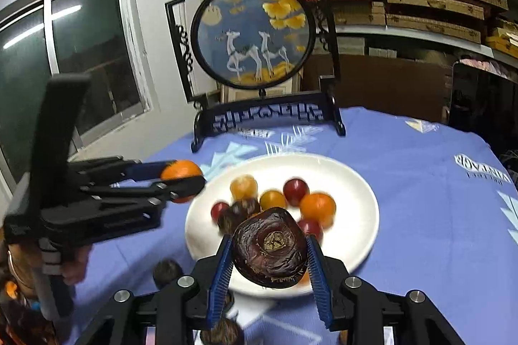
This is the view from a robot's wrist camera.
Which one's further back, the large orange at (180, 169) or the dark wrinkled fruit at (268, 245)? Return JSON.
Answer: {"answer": "large orange"}
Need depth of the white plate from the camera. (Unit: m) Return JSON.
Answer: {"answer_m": 0.248}
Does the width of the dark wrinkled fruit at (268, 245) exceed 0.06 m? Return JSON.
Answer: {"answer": false}
